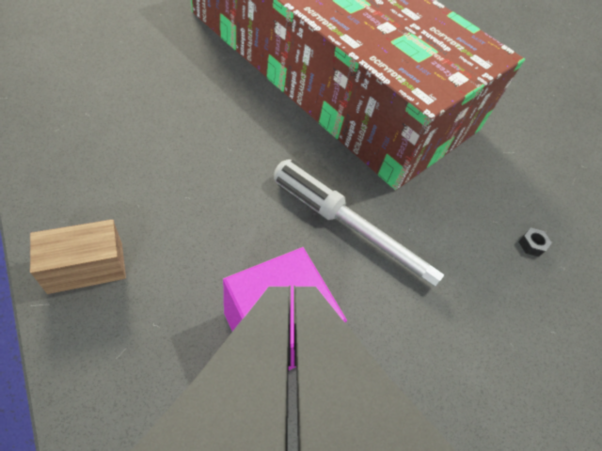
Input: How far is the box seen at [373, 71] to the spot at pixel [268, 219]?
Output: 4.4 inches
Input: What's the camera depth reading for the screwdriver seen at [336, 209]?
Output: 11.0 inches
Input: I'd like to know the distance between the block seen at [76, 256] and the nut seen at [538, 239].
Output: 11.3 inches
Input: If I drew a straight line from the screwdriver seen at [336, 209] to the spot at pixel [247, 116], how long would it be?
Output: 4.3 inches
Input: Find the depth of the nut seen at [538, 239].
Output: 11.9 inches
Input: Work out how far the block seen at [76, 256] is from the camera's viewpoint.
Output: 9.0 inches
